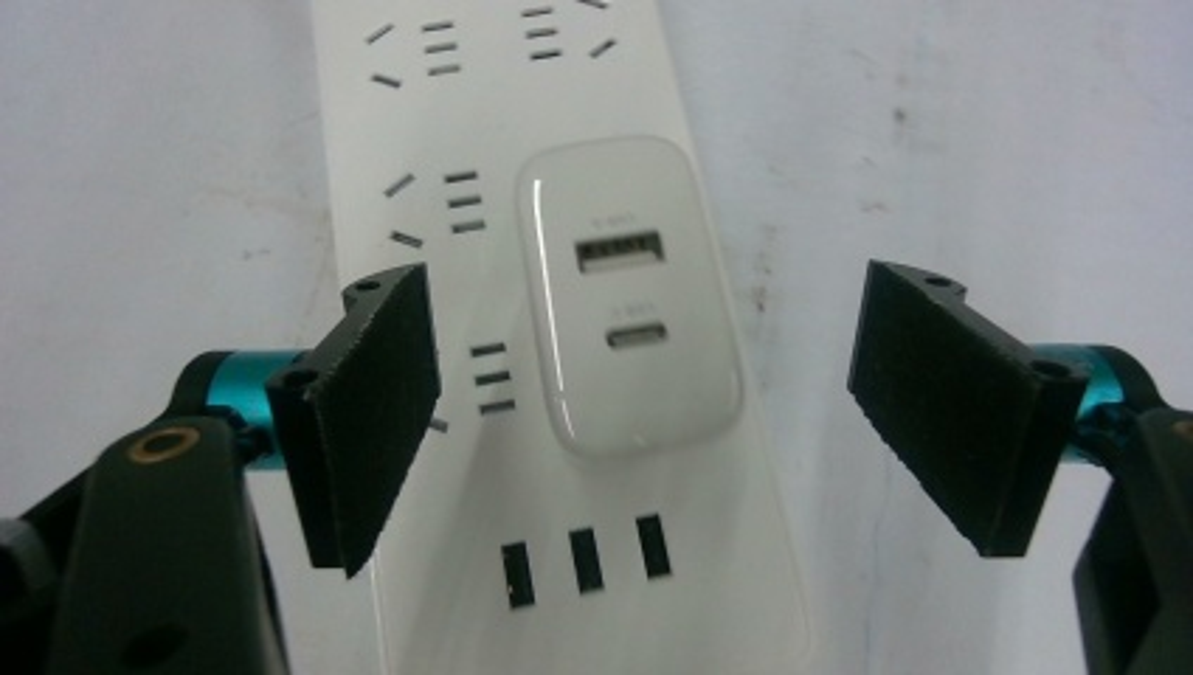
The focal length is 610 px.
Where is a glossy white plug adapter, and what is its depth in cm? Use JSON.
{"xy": [640, 369], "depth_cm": 13.3}
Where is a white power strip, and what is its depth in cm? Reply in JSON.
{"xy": [586, 544], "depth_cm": 12.4}
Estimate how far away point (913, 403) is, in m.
0.091
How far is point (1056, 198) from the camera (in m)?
0.180
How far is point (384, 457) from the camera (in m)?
0.088
